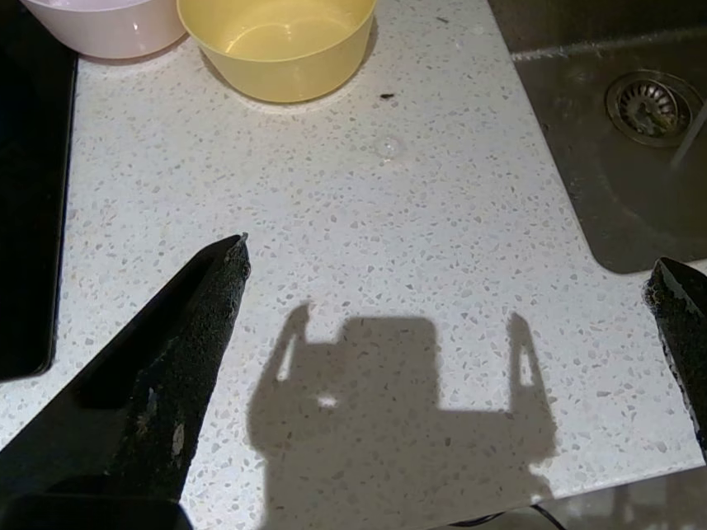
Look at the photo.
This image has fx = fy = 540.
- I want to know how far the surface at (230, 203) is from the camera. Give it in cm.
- About 33.0 centimeters.
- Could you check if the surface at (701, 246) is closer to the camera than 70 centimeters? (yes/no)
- yes
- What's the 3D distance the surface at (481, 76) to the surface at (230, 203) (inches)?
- I get 7.3 inches.
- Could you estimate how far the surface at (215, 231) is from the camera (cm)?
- Looks like 32.1 centimeters.
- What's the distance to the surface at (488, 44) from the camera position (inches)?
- I'd say 14.5 inches.
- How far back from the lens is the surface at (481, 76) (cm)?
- Around 35.6 centimeters.
